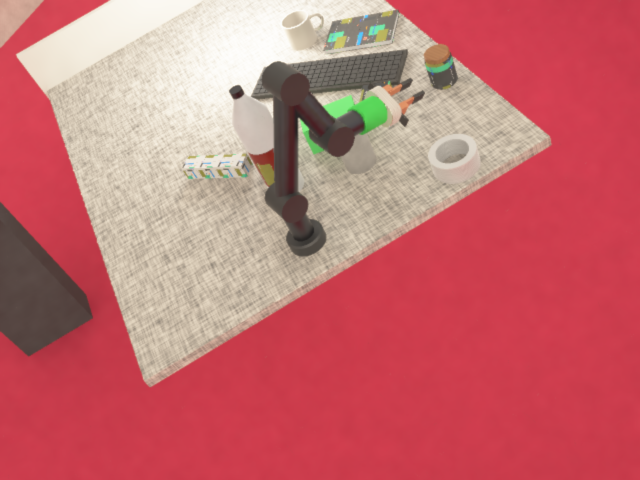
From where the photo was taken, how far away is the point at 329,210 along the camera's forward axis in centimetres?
186.2

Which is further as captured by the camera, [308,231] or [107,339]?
[107,339]

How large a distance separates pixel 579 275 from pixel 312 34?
1021 millimetres

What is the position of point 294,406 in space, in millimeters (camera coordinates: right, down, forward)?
(-73, 478, 2319)

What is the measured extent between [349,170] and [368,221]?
0.174 m

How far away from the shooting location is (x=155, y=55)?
2.602 meters

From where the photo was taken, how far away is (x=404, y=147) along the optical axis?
1913 millimetres

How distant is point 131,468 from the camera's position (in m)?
2.375

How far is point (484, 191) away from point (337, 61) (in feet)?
2.319

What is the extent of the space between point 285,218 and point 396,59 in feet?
2.171

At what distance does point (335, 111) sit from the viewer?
1.966m

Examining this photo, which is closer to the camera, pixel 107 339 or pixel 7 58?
pixel 107 339

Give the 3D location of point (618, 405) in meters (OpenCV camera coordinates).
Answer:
(0.737, 0.409, 1.992)

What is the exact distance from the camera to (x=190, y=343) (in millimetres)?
1745

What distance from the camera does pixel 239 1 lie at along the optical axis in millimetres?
2640

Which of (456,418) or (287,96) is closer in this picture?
(287,96)

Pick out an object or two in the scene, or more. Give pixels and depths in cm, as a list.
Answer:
- book [361,32]: 225.8 cm
- keyboard [346,72]: 215.6 cm

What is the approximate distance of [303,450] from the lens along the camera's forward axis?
2216 millimetres
